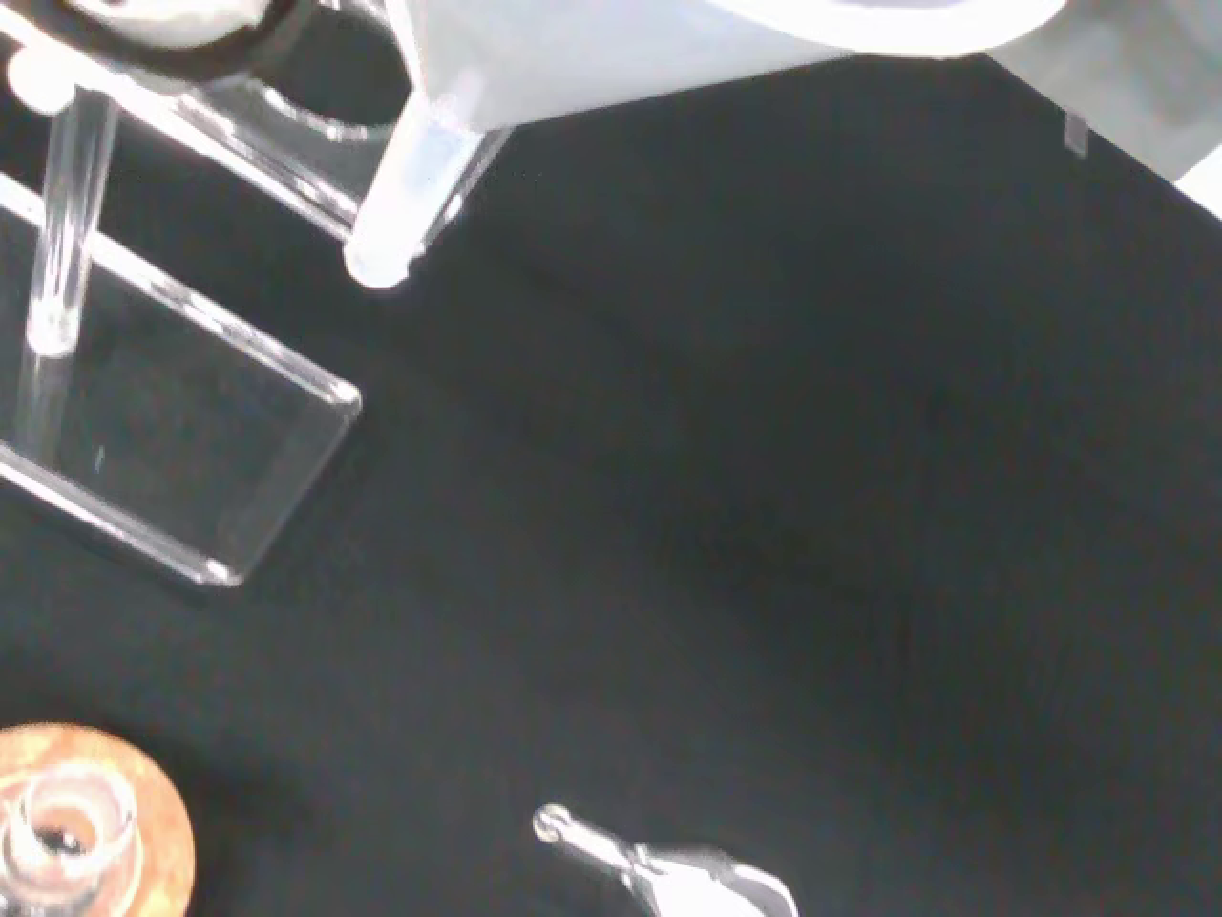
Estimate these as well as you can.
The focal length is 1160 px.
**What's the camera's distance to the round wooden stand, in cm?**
About 32.4 centimeters

